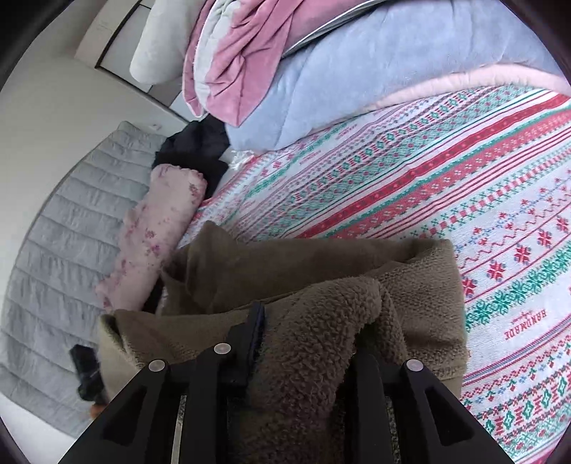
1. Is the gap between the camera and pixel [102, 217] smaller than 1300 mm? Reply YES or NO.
YES
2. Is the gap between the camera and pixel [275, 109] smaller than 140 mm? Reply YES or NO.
NO
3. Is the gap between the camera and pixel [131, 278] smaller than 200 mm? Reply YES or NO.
NO
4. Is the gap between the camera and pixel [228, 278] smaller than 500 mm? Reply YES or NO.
YES
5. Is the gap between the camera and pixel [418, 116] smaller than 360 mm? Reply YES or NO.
YES
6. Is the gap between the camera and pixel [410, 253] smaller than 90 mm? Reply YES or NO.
NO
